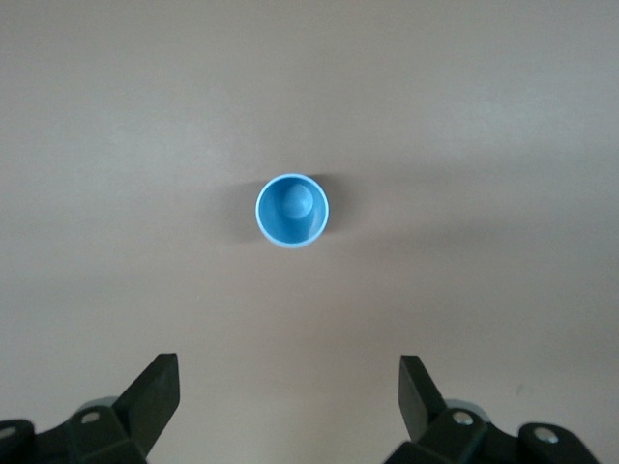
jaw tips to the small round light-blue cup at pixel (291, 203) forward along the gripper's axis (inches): 13
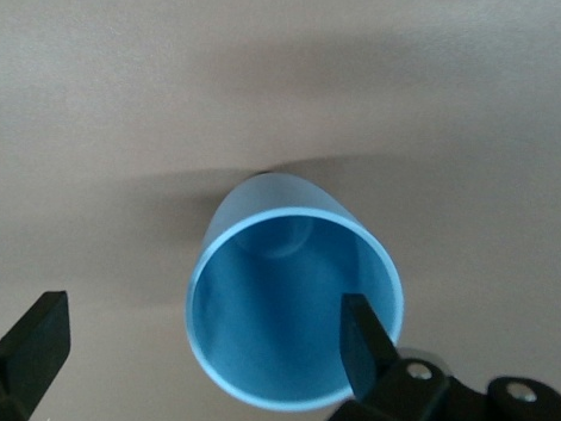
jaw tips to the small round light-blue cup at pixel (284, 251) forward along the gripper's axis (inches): 4
